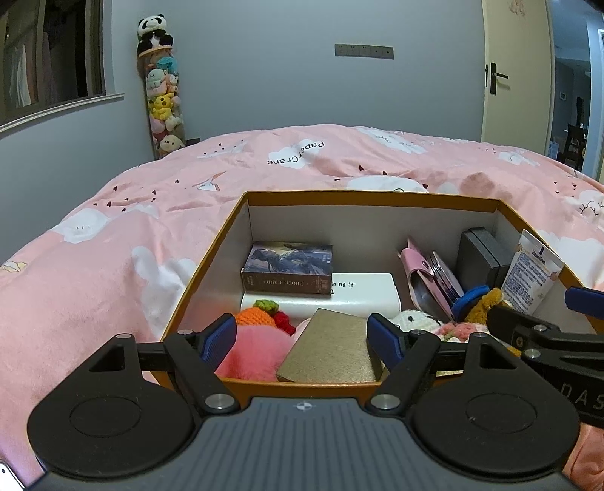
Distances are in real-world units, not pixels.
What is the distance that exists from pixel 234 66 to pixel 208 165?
154.6cm

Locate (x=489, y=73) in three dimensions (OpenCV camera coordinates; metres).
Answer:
(1.430, -1.359, 1.470)

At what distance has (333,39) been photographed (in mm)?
1600

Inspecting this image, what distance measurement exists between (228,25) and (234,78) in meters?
0.450

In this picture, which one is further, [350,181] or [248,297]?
[350,181]

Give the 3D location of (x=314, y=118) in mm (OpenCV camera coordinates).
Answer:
(89, -989, 1923)

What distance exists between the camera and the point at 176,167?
727 millimetres

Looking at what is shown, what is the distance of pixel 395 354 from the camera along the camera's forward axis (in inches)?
4.07

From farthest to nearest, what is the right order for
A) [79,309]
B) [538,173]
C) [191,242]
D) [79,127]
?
1. [79,127]
2. [538,173]
3. [191,242]
4. [79,309]

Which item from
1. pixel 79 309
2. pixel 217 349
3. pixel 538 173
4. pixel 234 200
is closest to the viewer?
pixel 217 349

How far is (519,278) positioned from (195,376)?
277 millimetres

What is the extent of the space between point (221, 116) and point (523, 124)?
2.510 meters

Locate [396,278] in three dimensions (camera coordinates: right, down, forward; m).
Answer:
(0.114, 0.032, 0.327)

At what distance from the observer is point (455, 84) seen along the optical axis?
1.646 meters

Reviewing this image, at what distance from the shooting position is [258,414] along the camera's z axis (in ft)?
0.180

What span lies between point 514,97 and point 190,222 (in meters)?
2.495

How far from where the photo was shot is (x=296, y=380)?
144mm

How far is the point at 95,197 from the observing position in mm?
530

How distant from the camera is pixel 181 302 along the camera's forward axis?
154 mm

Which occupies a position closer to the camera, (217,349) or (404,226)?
(217,349)

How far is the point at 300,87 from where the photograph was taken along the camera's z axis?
5.927ft

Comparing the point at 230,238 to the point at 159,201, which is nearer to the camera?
the point at 230,238

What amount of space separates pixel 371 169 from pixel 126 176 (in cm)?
64.6
